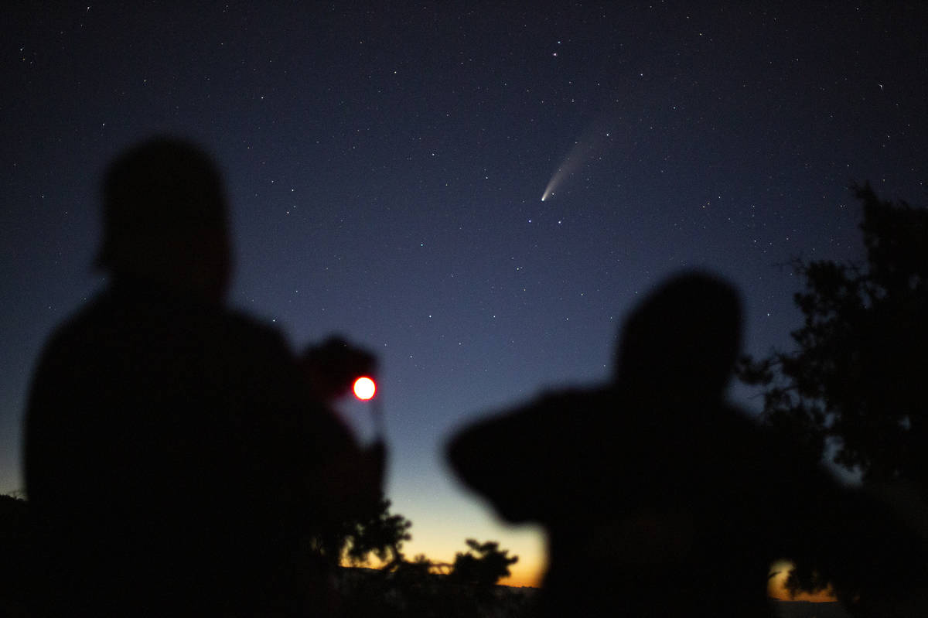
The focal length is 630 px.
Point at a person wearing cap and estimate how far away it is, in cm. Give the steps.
Position in the image: (180, 423)
Opposite edges: (147, 141), (199, 612)
Span in the image = sqrt((199 - 147)**2 + (612 - 141)**2) = 474 px
Actual span ~ 77.0 cm
Distance = focal length * actual span / span in the image = 630 * 77.0 / 474 = 102.3 cm
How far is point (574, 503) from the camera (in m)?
1.177
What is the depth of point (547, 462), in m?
1.176
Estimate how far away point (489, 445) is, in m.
1.196
